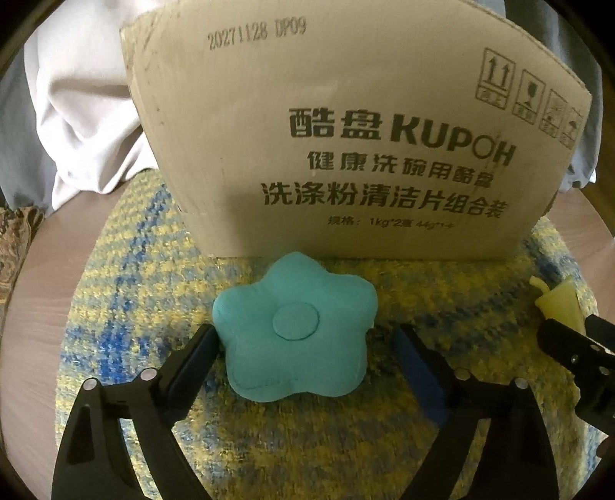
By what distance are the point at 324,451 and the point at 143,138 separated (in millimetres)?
383

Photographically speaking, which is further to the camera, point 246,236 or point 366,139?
point 246,236

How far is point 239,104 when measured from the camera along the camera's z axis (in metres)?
0.070

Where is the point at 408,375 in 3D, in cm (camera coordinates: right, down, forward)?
(4.5, 4.9, 8.7)

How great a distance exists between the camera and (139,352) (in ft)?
0.372

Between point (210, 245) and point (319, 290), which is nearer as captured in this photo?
point (319, 290)

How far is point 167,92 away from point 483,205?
158 millimetres

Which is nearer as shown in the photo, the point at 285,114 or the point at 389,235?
the point at 285,114

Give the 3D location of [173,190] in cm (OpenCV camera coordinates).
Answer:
(-6.8, -3.6, 10.5)

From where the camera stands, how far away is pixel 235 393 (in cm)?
10.2

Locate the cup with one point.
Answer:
(557, 302)

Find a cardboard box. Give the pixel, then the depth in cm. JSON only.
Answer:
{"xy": [346, 127], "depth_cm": 7.7}

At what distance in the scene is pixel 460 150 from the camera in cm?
7.7

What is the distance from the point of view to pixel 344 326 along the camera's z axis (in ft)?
0.328

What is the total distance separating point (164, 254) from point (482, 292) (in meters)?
0.235

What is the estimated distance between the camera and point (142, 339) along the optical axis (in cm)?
11.9

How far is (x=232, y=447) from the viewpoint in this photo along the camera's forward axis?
8.5cm

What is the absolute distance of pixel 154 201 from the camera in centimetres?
20.7

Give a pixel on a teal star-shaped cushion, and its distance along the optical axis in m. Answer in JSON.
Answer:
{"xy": [294, 331], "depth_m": 0.098}

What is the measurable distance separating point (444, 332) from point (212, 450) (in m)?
0.141
